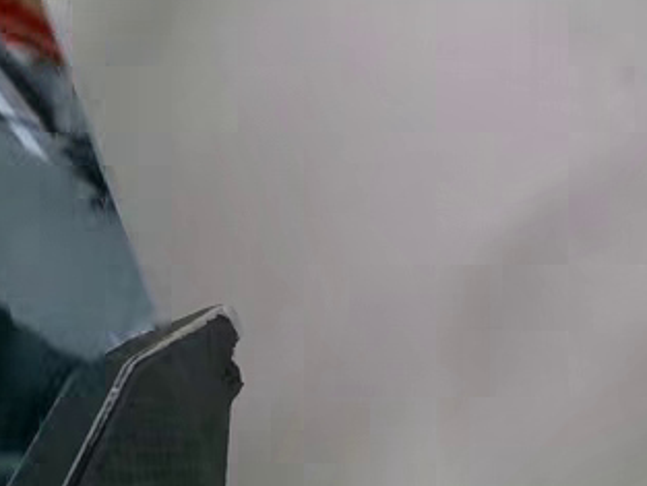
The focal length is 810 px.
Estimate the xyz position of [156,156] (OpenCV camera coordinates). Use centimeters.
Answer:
(-4.8, -2.6, 24.6)

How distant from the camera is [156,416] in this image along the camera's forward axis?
83 millimetres

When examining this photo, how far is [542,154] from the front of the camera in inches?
7.15

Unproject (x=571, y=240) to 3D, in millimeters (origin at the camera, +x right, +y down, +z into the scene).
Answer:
(54, 0, 169)

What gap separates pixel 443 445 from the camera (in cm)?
16.4

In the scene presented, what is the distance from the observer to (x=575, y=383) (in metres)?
0.15

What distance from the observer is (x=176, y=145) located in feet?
0.80

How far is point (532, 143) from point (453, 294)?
0.04 metres

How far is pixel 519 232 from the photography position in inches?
6.94

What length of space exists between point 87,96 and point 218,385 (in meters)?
0.20

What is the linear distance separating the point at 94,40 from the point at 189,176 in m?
0.08

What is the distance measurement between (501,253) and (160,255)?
0.322 feet

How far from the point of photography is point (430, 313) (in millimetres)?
178

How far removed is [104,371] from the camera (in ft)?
0.28

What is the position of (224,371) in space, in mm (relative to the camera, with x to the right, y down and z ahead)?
(-12, 16, 104)

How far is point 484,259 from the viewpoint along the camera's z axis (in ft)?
0.58
